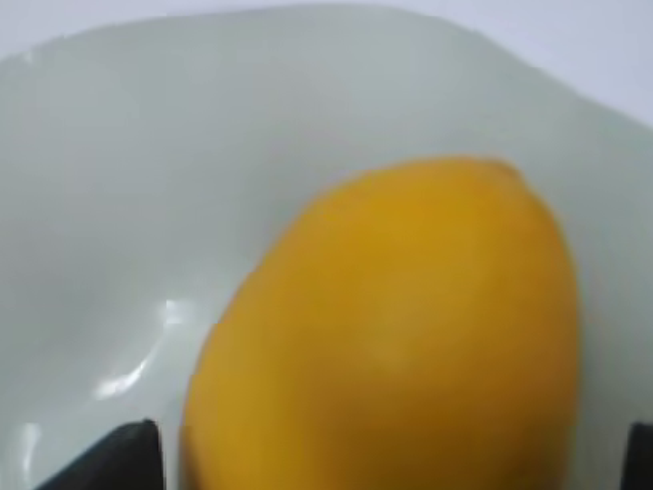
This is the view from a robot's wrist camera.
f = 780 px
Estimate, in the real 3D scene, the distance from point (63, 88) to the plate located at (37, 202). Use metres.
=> 0.023 metres
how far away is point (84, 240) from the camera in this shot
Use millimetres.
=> 162 millimetres
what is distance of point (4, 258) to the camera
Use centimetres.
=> 16.0 centimetres
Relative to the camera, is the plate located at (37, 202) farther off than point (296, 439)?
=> yes
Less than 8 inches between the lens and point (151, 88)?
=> yes
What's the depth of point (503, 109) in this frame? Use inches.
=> 5.1 inches
